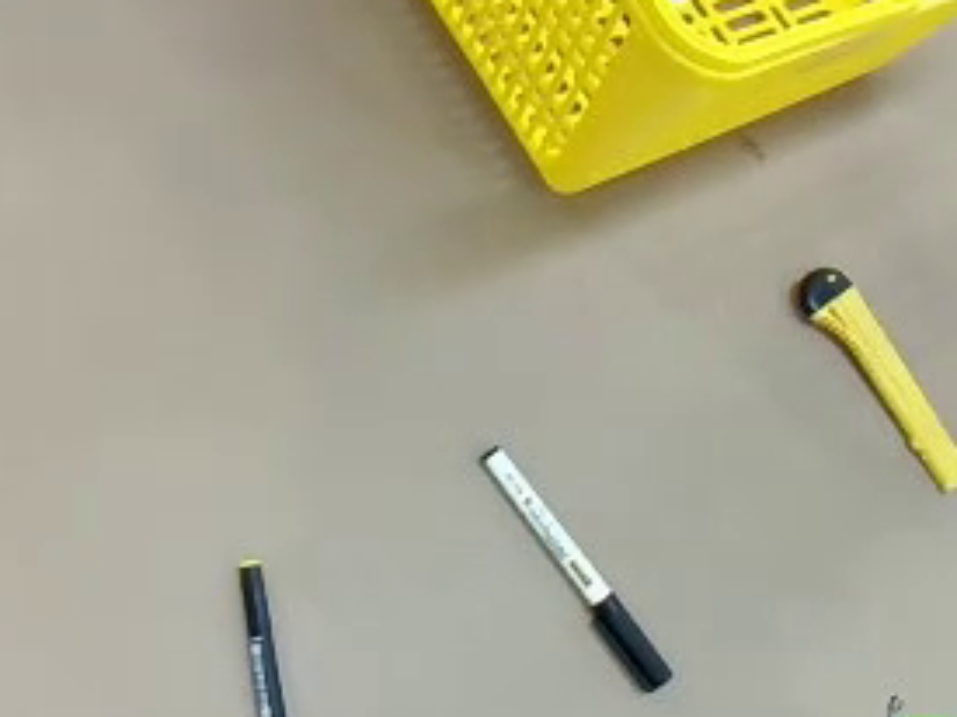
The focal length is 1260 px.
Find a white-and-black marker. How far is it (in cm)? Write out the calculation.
Position in the image: (610, 614)
Edge pixels: (489, 450), (660, 687)
Size in pixels = sqrt((660 - 489)**2 + (687 - 450)**2) = 292 px
Physical size ~ 13.8 cm
Distance = focal length * physical size / size in pixels = 1260 * 13.8 / 292 = 59.5 cm
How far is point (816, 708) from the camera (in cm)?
60.0
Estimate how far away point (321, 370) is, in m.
0.584
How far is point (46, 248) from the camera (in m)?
0.565
